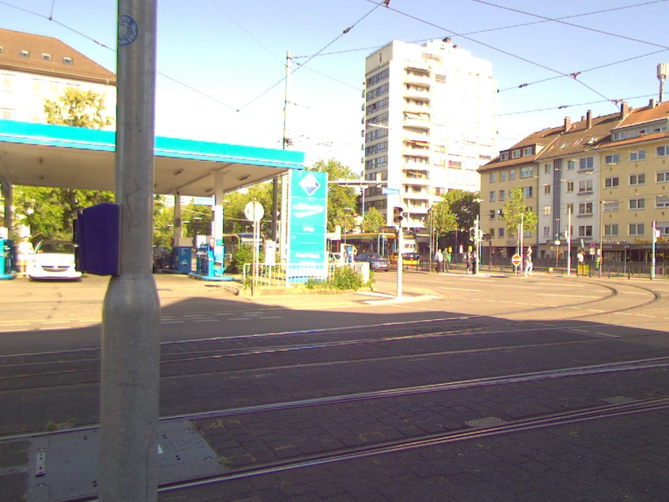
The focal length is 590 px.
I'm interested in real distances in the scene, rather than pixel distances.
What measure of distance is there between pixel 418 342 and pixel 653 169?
215 ft

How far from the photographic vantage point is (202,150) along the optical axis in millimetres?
22761

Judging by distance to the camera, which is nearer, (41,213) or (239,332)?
(239,332)

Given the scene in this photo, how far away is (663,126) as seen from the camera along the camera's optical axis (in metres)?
61.7

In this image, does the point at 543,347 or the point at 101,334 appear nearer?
the point at 543,347

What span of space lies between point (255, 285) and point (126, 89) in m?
16.7

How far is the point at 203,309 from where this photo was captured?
14.5 meters

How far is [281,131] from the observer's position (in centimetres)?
3269

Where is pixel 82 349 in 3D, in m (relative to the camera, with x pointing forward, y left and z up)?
(7.90, 3.22, -1.22)

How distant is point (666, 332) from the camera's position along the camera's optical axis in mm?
9709

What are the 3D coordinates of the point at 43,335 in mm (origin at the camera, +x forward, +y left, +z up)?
(9385, 4384, -1230)

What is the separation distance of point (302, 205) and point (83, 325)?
9913 millimetres

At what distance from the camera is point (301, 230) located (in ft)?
65.5

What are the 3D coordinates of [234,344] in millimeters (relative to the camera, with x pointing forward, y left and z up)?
(8404, 1382, -1255)

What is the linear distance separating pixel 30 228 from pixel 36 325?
146ft

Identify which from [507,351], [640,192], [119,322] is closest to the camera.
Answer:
[507,351]

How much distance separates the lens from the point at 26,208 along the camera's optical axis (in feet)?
153

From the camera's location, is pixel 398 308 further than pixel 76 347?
Yes

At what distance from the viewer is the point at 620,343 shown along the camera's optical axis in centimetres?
838

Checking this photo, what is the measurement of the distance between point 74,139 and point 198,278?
6606 mm

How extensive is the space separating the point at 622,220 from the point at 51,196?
195 ft

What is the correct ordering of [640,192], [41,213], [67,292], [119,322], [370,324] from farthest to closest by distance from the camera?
[640,192], [41,213], [67,292], [119,322], [370,324]

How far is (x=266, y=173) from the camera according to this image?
90.8 feet
